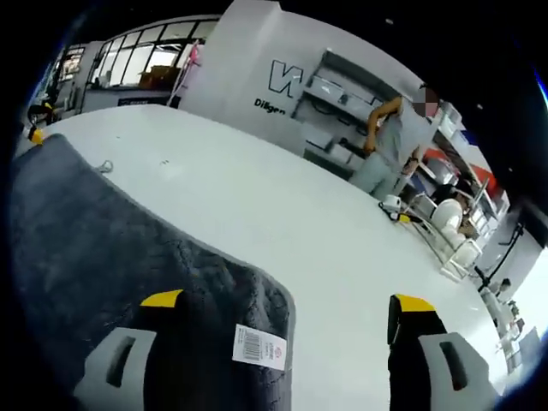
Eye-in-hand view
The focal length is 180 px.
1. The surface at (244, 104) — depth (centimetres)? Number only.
215.8
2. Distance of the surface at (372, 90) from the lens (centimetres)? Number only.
184.4
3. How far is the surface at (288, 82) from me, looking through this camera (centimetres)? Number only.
197.4
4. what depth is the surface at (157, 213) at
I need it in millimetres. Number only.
186
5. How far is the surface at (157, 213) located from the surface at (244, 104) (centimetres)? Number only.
252.0
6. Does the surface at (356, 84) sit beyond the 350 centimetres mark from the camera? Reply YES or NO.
NO
